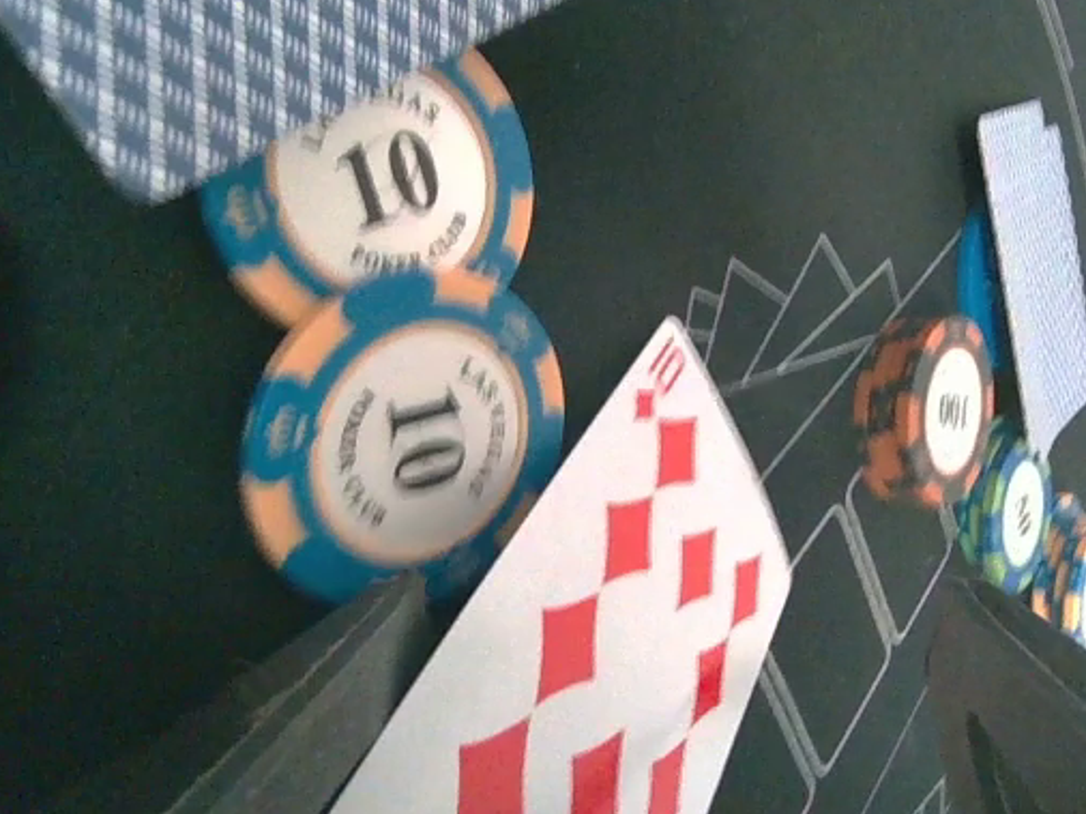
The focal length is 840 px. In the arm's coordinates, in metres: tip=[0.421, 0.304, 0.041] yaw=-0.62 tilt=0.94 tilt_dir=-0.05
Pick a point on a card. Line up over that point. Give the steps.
Card: pixel (576, 705)
Going straight down, the gripper lands at: (547, 583)
Gap right in the image ≈ 0.005 m
Gap up in the image ≈ -0.019 m
Image right, in the arm's axes = (cos(yaw), sin(yaw)) = (cos(-0.62), sin(-0.62)) = (0.814, -0.581)
Image up, in the arm's axes = (-sin(yaw), cos(yaw)) = (0.581, 0.814)
Move = gap right × image right + gap up × image up = 0.005 × (0.814, -0.581) + (-0.019) × (0.581, 0.814) = (-0.007, -0.018) m
Goal = tip + move = (0.421, 0.304) + (-0.007, -0.018) = (0.414, 0.286) m
Distance to move = √((-0.007)² + (-0.018)²) = 0.019 m
Already lined up (within 0.02 m)? 0.019 < 0.02, so yes
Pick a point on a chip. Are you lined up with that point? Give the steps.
Chip: pixel (404, 424)
Going straight down, the gripper lands at: (547, 583)
Gap right in the image ≈ -0.023 m
Gap up in the image ≈ 0.023 m
Image right, in the arm's axes = (cos(yaw), sin(yaw)) = (cos(-0.62), sin(-0.62)) = (0.814, -0.581)
Image up, in the arm's axes = (-sin(yaw), cos(yaw)) = (0.581, 0.814)
Move = gap right × image right + gap up × image up = -0.023 × (0.814, -0.581) + 0.023 × (0.581, 0.814) = (-0.005, 0.032) m
Goal = tip + move = (0.421, 0.304) + (-0.005, 0.032) = (0.416, 0.336) m
Distance to move = √((-0.005)² + 0.032²) = 0.032 m
Lined up (within 0.02 m)? 0.032 ≥ 0.02, so no
